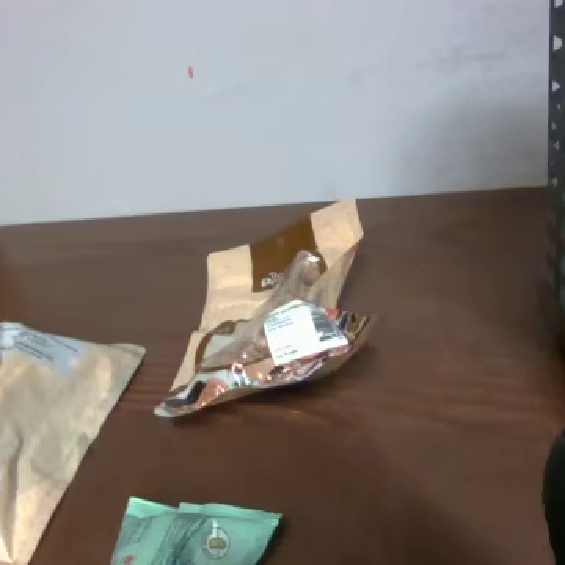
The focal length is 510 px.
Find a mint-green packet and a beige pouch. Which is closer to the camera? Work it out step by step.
Mint-green packet: at (193, 534), depth ≈ 23.2 cm
Beige pouch: at (33, 394), depth ≈ 34.8 cm
Depths: 23.2 < 34.8
Answer: mint-green packet
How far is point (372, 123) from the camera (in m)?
0.566
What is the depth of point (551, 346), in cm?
34.9
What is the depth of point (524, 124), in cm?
53.5
